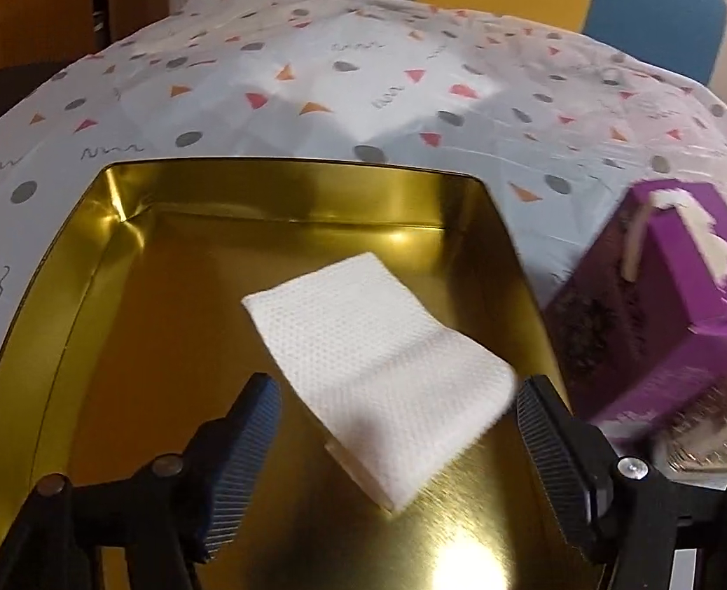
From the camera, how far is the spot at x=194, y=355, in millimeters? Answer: 238 mm
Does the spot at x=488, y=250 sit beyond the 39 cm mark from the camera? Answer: no
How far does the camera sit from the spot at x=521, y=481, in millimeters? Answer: 207 mm
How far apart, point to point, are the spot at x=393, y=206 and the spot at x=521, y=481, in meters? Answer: 0.207 m
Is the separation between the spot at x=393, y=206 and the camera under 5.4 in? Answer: no
